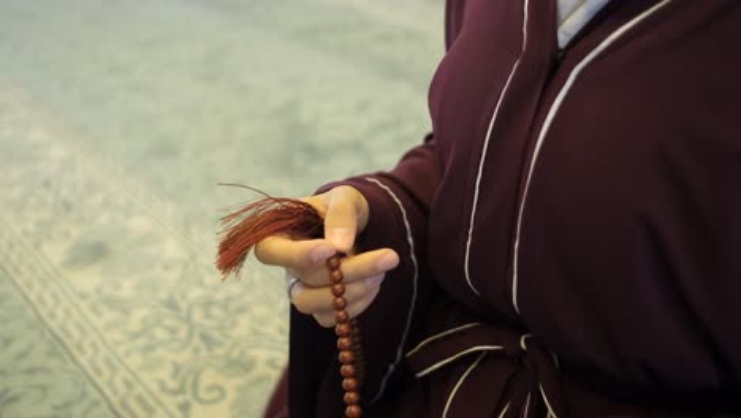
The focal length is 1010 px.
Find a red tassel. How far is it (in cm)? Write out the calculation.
Position in the image: (263, 228)
Endpoints: (219, 247), (312, 206)
Size in the image = √((312 − 219)² + (247 − 206)²) = 102 px
Real size ≈ 7.5 cm
Distance from the camera = focal length × real size ÷ size in the image = 1010 × 7.5 ÷ 102 = 74.3 cm
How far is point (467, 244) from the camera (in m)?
0.799
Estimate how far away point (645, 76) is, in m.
0.690
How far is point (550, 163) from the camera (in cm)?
72.8
